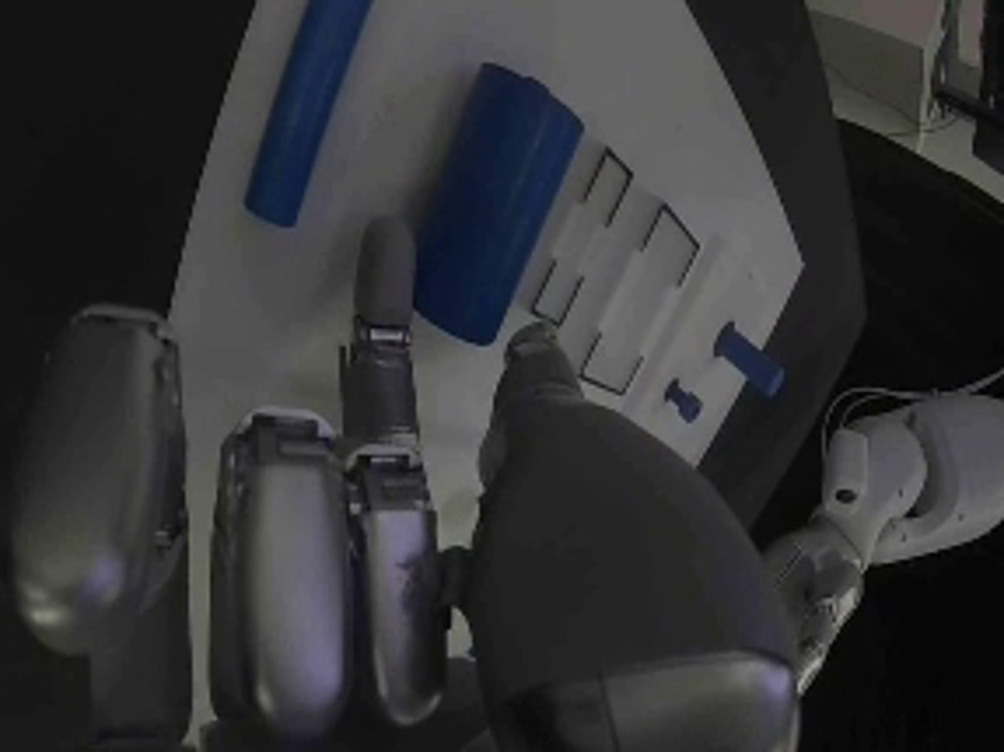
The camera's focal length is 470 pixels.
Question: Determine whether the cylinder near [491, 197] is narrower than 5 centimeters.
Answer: Yes.

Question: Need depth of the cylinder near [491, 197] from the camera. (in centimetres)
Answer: 12 centimeters.

